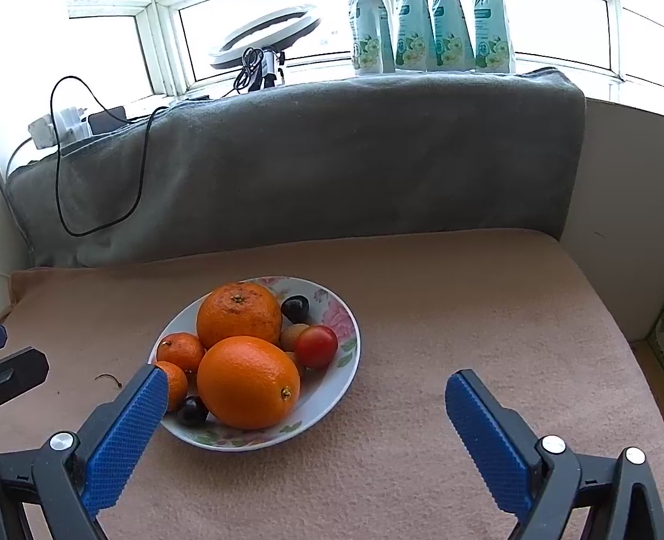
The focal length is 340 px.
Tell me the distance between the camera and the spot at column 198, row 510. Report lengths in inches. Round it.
7 inches
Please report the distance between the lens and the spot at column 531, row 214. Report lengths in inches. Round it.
14 inches
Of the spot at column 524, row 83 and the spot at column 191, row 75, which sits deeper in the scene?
the spot at column 191, row 75
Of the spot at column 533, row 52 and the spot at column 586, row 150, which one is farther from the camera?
the spot at column 533, row 52
